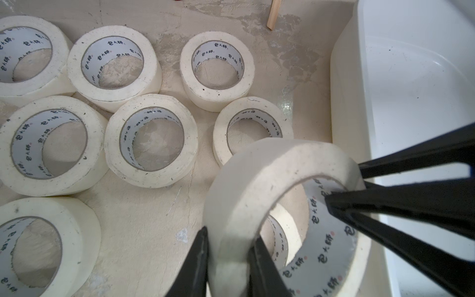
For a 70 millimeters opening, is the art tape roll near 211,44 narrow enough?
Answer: no
